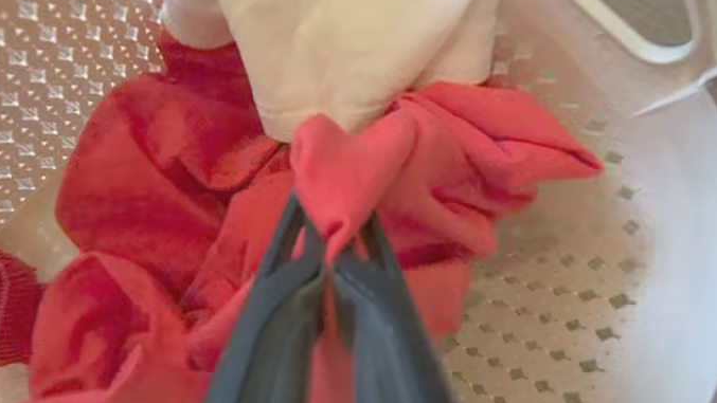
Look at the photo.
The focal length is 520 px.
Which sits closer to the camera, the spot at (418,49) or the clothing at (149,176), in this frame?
spot at (418,49)
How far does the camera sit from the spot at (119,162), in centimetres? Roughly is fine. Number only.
19
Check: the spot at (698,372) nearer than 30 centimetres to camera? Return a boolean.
True
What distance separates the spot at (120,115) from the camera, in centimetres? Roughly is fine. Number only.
19
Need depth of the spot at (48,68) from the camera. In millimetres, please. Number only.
172
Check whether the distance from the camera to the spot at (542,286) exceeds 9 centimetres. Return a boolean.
True
